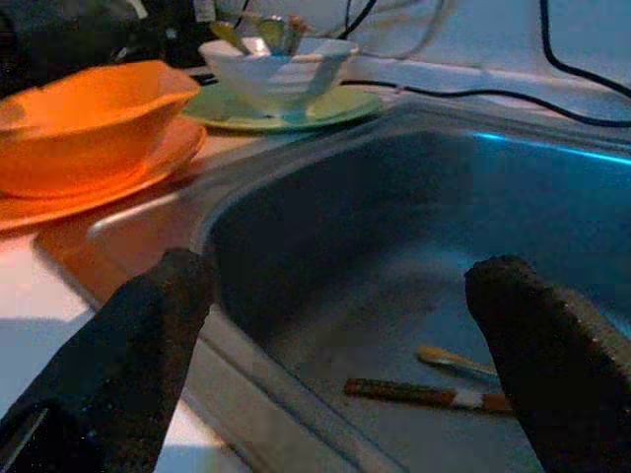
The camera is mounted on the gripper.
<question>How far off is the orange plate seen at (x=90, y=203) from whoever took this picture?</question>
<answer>The orange plate seen at (x=90, y=203) sits about 0.224 metres away.</answer>
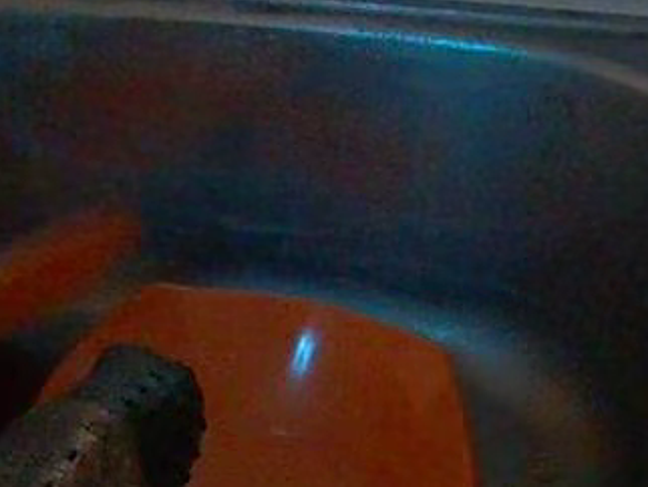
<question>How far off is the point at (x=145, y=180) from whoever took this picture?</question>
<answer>The point at (x=145, y=180) sits about 0.450 metres away.</answer>
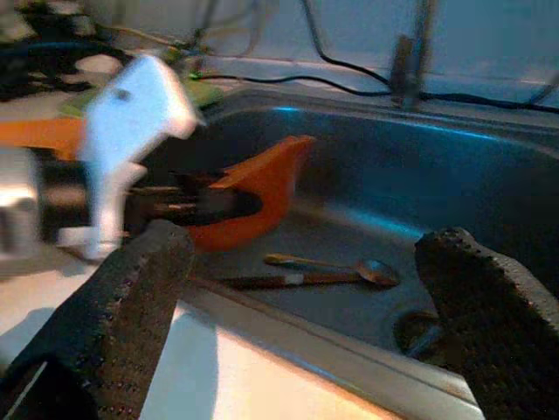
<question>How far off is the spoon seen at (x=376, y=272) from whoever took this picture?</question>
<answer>The spoon seen at (x=376, y=272) sits about 0.488 metres away.</answer>
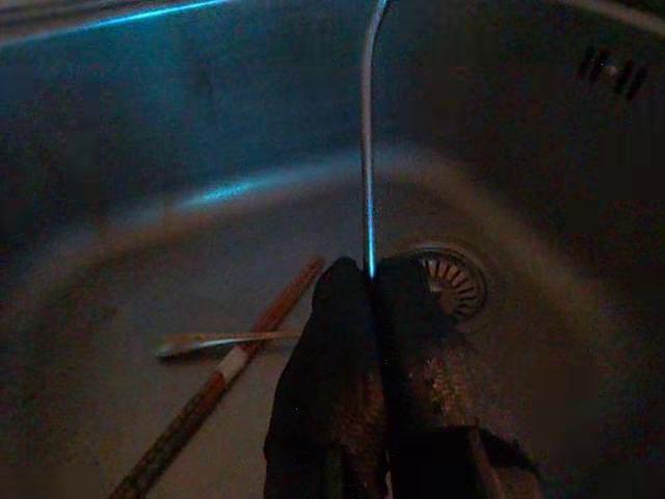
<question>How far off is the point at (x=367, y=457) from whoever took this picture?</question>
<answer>The point at (x=367, y=457) sits about 0.058 metres away.</answer>
